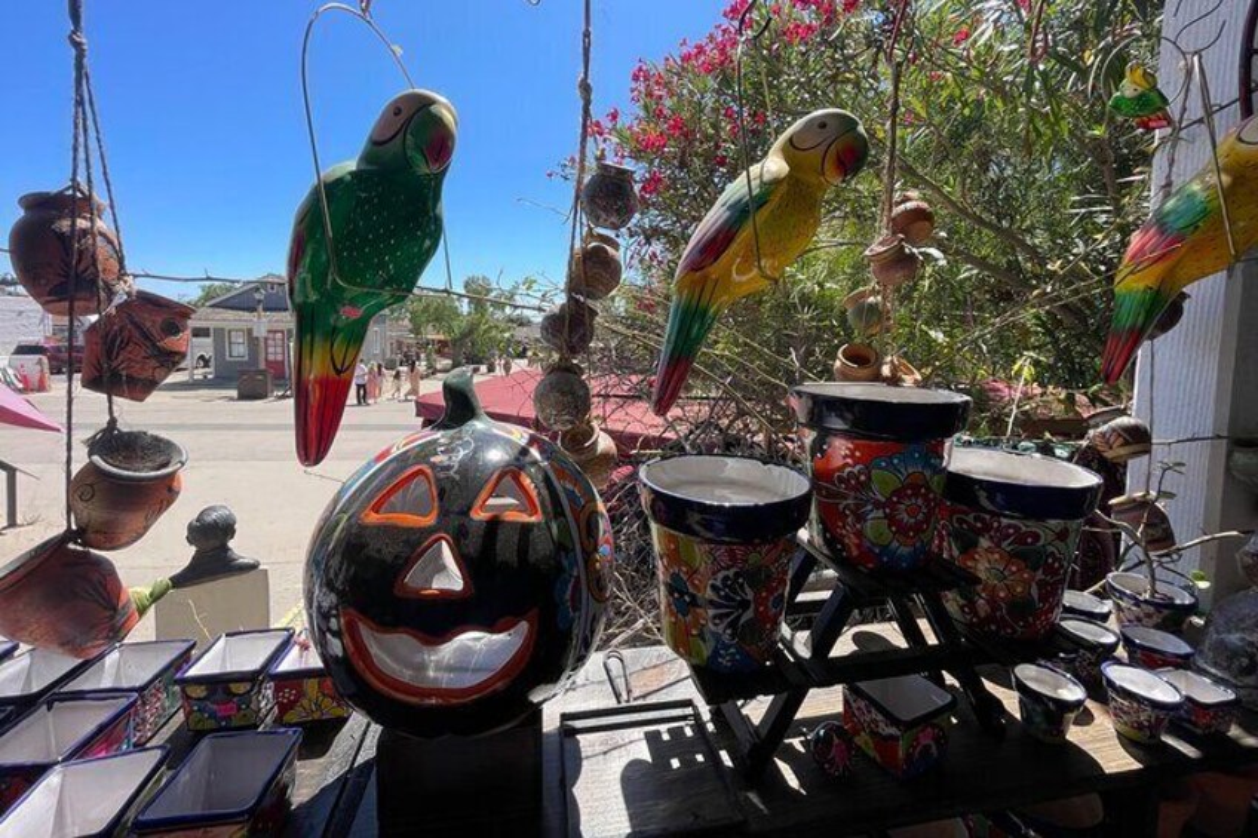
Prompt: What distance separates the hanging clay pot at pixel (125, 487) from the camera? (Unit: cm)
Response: 69.1 centimeters

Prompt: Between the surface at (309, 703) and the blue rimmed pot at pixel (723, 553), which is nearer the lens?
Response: The blue rimmed pot at pixel (723, 553)

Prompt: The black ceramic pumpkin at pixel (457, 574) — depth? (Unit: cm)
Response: 57.0 centimeters

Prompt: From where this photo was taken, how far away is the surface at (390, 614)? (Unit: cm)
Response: 55.2 centimeters

